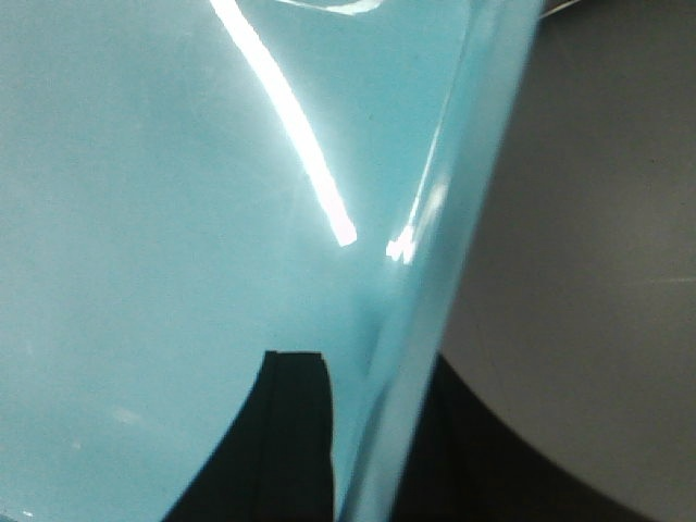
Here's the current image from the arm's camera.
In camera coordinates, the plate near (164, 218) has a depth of 18.0 cm.
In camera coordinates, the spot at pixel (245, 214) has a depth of 17.9 cm.
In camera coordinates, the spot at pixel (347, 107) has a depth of 17.6 cm.
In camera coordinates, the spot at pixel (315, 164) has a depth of 17.7 cm.
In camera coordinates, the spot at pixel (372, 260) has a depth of 17.8 cm.
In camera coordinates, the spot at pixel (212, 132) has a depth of 17.7 cm.
